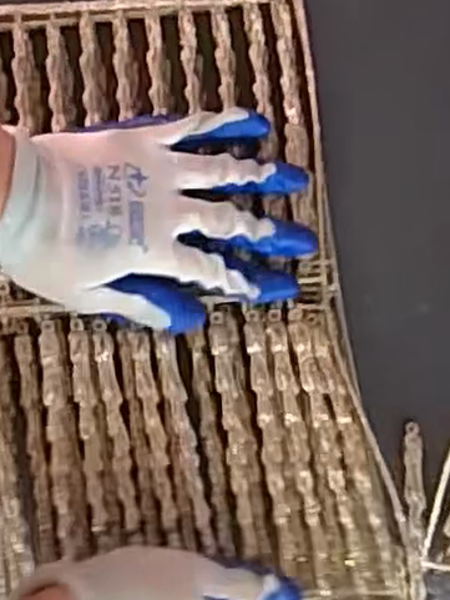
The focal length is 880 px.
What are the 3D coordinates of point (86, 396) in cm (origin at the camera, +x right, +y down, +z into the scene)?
(-7.8, 5.4, 49.8)

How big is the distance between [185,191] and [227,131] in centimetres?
4.4

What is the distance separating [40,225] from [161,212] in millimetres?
64

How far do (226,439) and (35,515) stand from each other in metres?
0.11

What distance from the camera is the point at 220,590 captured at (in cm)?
45.5

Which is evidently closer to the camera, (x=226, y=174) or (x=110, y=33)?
(x=226, y=174)

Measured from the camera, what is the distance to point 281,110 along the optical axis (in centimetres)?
51.8

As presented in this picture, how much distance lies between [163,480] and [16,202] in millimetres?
171

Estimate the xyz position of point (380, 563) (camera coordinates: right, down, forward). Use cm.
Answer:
(8.6, 14.5, 48.5)

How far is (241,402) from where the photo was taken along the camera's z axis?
1.640ft

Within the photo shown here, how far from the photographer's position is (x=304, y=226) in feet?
1.66

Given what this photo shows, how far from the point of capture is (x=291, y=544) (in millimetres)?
490

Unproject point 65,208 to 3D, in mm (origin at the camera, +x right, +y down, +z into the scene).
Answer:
(-84, -48, 461)

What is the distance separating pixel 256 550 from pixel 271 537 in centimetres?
1.1

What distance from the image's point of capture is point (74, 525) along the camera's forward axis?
0.49 meters

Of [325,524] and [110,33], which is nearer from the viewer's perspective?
[325,524]

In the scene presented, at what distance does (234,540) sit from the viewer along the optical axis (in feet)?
1.61

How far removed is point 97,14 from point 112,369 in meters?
0.21

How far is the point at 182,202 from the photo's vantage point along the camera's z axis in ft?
1.58

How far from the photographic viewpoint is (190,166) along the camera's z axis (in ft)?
1.59
